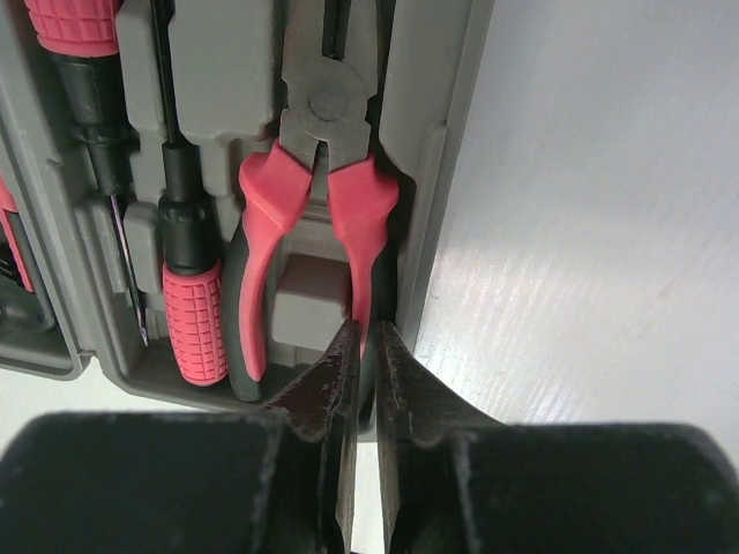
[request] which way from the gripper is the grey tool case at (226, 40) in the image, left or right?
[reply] left
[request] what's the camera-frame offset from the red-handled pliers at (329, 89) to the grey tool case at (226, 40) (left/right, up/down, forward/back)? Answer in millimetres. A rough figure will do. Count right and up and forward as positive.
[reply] (-25, 11, -3)
